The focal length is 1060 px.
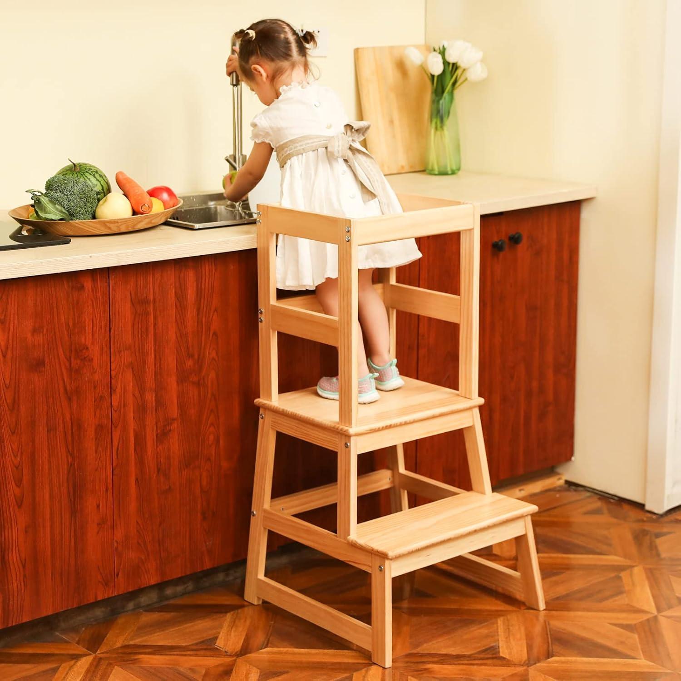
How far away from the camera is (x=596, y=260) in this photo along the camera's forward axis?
2.95 m

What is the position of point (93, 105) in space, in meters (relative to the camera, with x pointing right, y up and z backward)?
(-0.62, 0.59, -2.64)

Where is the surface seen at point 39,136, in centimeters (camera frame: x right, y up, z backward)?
(-73, 49, -257)

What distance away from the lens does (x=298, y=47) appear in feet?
7.53

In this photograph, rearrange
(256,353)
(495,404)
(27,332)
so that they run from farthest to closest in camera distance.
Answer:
(495,404) → (256,353) → (27,332)

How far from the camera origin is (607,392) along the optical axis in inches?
118

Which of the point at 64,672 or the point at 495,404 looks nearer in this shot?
the point at 64,672

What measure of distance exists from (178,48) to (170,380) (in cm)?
100

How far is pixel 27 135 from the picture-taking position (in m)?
2.55

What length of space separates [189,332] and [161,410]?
0.58 ft

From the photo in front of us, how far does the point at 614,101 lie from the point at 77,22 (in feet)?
4.56

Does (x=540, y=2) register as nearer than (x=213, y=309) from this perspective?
No

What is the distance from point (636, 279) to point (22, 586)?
5.71ft

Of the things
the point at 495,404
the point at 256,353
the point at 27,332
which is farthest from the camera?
the point at 495,404

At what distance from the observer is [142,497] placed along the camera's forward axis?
2.25 metres

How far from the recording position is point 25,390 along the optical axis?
2.04 m

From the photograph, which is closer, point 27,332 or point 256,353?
point 27,332

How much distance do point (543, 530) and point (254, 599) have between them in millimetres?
838

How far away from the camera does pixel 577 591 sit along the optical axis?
8.07 ft

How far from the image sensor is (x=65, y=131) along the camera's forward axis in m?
2.61

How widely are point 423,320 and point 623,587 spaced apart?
80cm

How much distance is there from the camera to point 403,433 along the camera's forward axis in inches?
85.6

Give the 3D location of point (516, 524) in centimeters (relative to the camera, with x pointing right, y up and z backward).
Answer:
(38, -40, -230)
